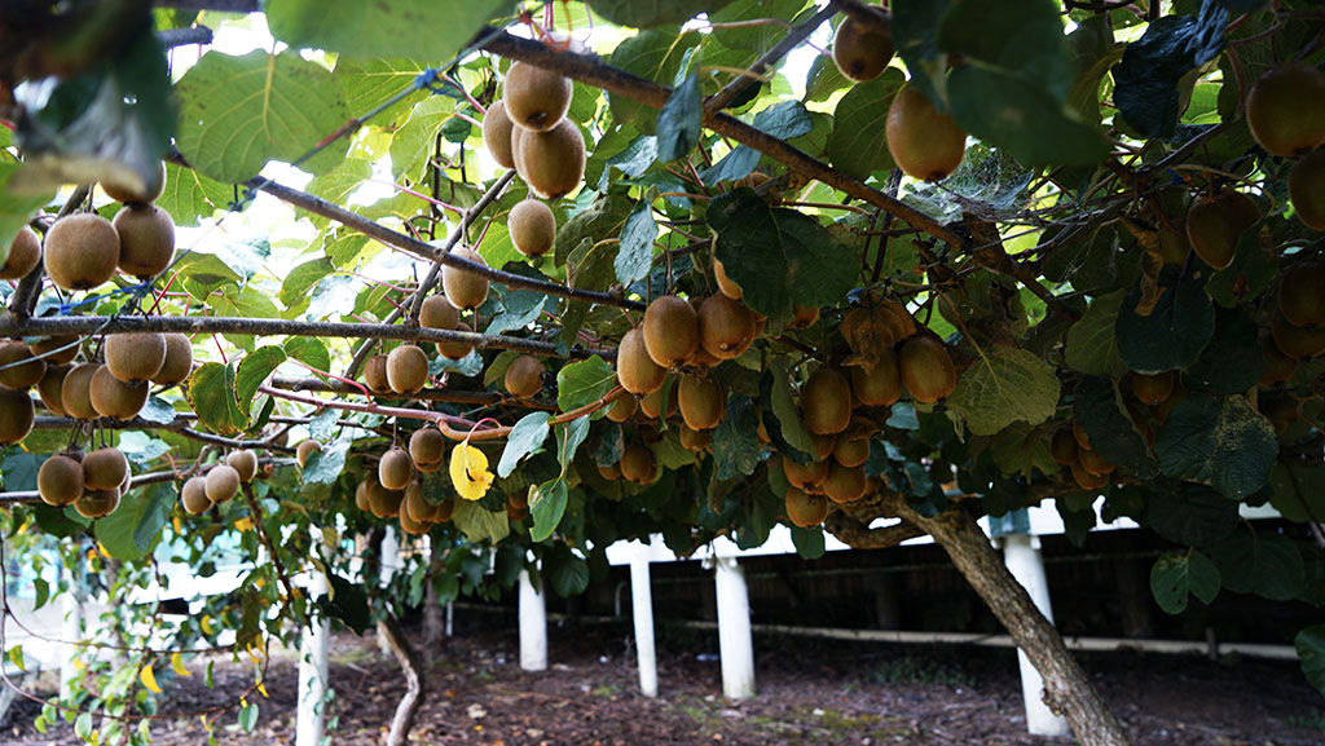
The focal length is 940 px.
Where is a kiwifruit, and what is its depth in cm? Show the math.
Location: (923, 137)
Opposite edges: (897, 95), (947, 175)
Size in pixels = √((947 − 897)² + (175 − 95)²) = 94 px
Actual size ≈ 6.5 cm
Distance from the camera = focal length × actual size ÷ size in pixels = 940 × 6.5 ÷ 94 = 65.0 cm
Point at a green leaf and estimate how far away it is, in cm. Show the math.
Location: (258, 113)
Opposite edges: (180, 120), (344, 106)
Size in pixels = √((344 − 180)² + (120 − 106)²) = 165 px
Actual size ≈ 11.3 cm
Distance from the camera = focal length × actual size ÷ size in pixels = 940 × 11.3 ÷ 165 = 64.4 cm
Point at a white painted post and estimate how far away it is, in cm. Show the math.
Location: (1039, 592)
Opposite edges: (1024, 534), (1047, 736)
Size in pixels = √((1047 − 1024)² + (736 − 534)²) = 203 px
Actual size ≈ 75.8 cm
Distance from the camera = focal length × actual size ÷ size in pixels = 940 × 75.8 ÷ 203 = 351.0 cm
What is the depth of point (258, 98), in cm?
64.1
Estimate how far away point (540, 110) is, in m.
0.701
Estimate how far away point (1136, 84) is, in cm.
79.9
